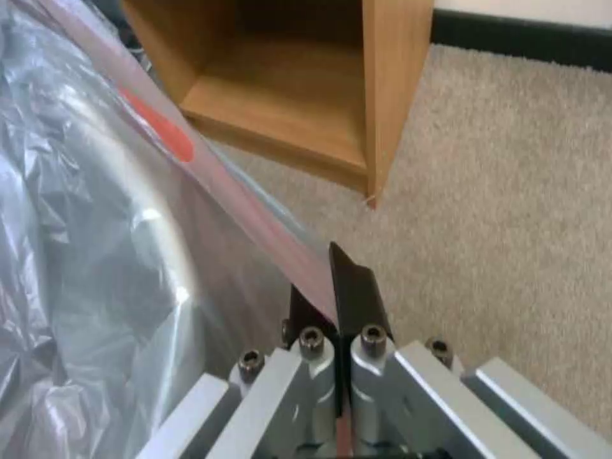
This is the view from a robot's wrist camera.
Measured from the camera, the point at (564, 338) is 15.5 inches away.
Taking depth into account, the point at (555, 77) and the point at (551, 108) are 2.4 inches apart.
Straight-line distance, the point at (520, 120) to the point at (366, 228): 12.3 inches.
